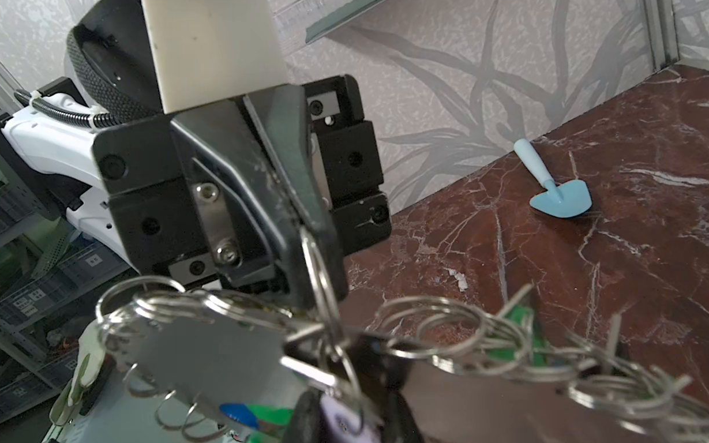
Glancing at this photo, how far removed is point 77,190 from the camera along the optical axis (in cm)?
35.7

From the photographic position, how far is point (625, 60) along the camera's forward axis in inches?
27.80

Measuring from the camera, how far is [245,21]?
13.1 centimetres

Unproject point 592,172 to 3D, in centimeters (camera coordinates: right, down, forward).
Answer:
(33.7, -6.8, 55.7)

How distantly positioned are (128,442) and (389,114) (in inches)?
26.08

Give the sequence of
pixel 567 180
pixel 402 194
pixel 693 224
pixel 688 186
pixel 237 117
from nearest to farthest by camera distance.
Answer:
pixel 237 117 < pixel 693 224 < pixel 688 186 < pixel 567 180 < pixel 402 194

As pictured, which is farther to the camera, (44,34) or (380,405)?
(44,34)

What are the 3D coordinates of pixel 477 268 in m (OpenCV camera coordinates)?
(0.165, 0.057, 0.537)

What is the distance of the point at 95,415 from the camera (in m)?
0.732

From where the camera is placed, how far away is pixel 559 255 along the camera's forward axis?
487 mm

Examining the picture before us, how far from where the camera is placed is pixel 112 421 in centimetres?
69.0

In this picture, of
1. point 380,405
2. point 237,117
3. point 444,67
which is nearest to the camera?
point 380,405

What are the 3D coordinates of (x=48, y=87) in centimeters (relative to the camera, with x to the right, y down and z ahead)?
(-30.7, -12.7, 37.5)

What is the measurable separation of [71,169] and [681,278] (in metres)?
0.569

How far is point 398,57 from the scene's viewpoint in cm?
67.2

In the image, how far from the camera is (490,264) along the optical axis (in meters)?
0.529

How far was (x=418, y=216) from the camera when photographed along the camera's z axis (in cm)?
68.8

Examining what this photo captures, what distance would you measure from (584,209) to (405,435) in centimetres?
49.9

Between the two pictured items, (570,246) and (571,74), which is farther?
(571,74)

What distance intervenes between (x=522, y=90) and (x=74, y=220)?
0.724m

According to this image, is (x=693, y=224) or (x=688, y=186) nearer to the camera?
(x=693, y=224)

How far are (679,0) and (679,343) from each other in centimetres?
56.6

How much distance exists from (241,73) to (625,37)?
80.4 cm
